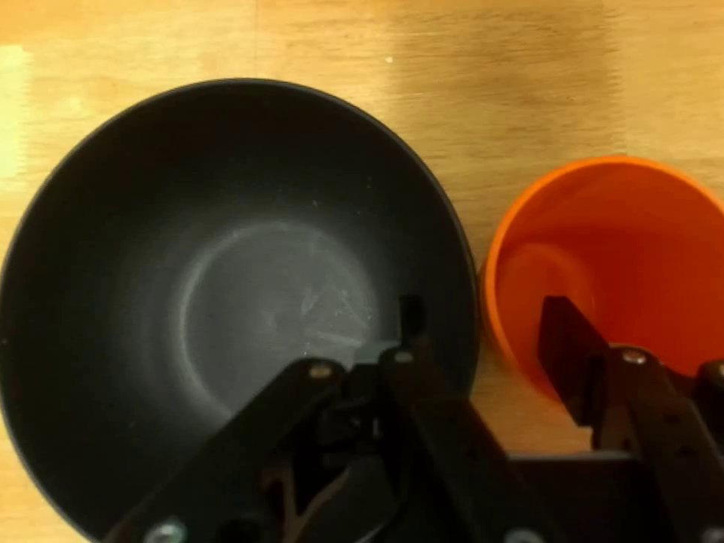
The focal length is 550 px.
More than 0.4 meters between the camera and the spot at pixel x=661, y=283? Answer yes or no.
No.
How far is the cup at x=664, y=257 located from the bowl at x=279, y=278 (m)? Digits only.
0.158
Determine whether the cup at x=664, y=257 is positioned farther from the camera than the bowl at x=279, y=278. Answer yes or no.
No.
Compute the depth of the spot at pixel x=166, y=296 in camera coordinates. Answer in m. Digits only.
0.259
